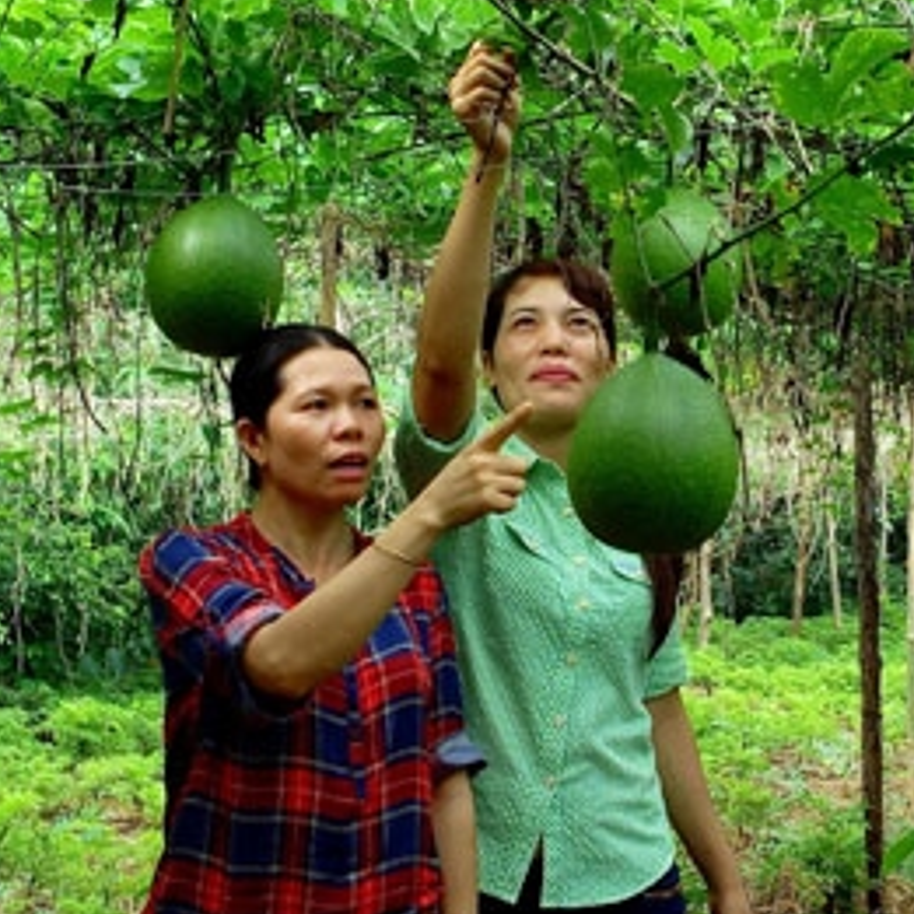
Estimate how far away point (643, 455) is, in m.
1.407
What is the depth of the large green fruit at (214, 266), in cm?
244.3
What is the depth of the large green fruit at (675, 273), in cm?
189.2
